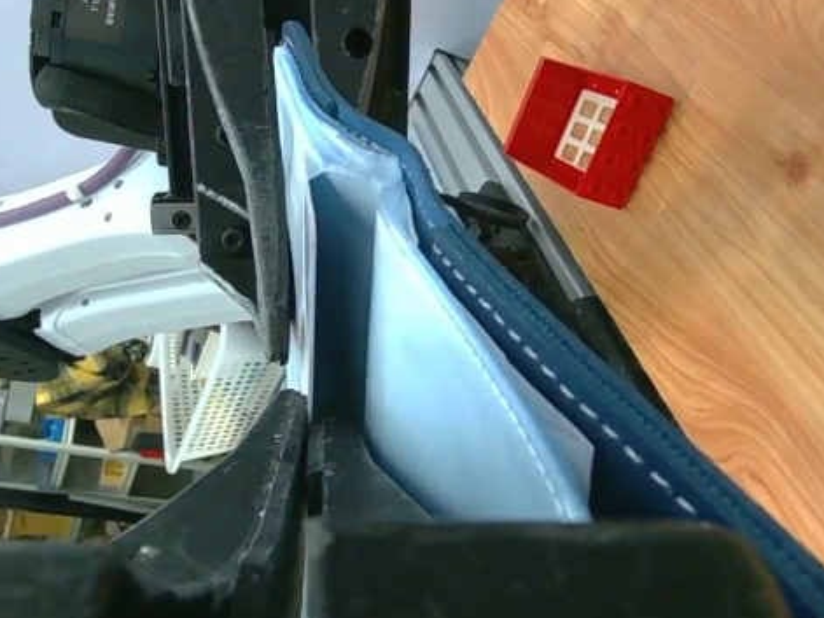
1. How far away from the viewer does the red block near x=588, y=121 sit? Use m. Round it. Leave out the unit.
0.41
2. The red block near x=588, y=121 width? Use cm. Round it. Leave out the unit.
6
